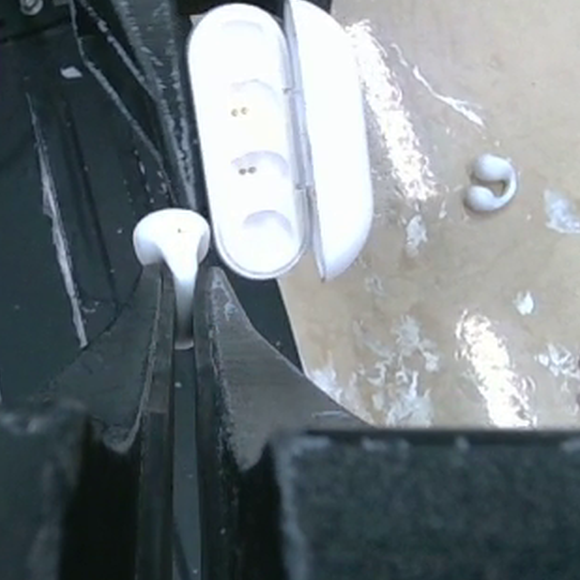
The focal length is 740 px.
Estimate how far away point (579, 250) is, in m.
0.347
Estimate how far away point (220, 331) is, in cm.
10.4
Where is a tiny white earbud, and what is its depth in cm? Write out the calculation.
Pixel: (488, 169)
Opposite edges: (485, 211), (499, 157)
Size in the image = √((499 − 485)² + (211 − 157)²) = 56 px
Physical size ≈ 2.7 cm
Depth = focal length × physical size ÷ size in the image = 740 × 2.7 ÷ 56 = 35.7 cm
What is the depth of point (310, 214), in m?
0.174
